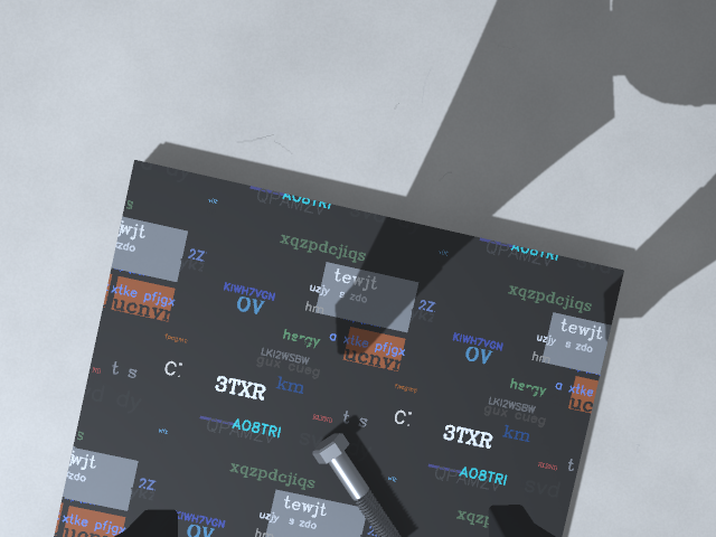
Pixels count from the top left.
Operator: Is the spot at pixel (18, 312) more than 32 cm from where the picture was taken?
Robot: no
Operator: How far from the camera would you say the bolt @ (354, 483) is in centimeters?
Robot: 20.7
Operator: does the spot at pixel (210, 20) exceed 30 cm in distance from the camera
Robot: no
Operator: Compute the depth of the spot at pixel (150, 72) in camera coordinates. Give it in centimeters.
Robot: 21.8
Operator: Any idea how far the spot at pixel (150, 72) is from the spot at pixel (103, 292) in centimeters?
Robot: 7.0
Operator: In this picture, how far from the camera is the spot at pixel (507, 256) in centimeters?
Robot: 21.3
Operator: Say the depth of the spot at pixel (103, 292). Give it in centimeters.
Robot: 22.0
Operator: what depth is the spot at pixel (184, 330) at
Give it in centimeters.
Robot: 21.2
